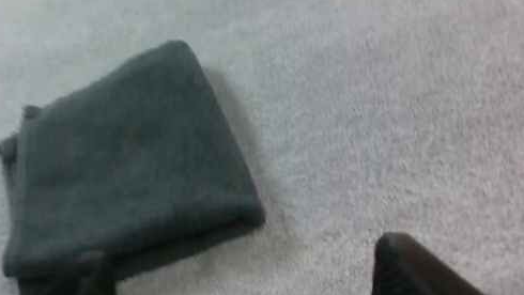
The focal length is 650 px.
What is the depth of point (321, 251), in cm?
37.5
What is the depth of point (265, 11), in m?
0.535
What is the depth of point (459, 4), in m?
0.478
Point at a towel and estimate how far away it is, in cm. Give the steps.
Location: (129, 169)
Opposite edges: (11, 222), (229, 127)
Size in pixels = √((229 − 11)² + (222 − 127)²) = 238 px
True size ≈ 15.5 cm
Depth = focal length × true size / size in pixels = 650 × 15.5 / 238 = 42.3 cm
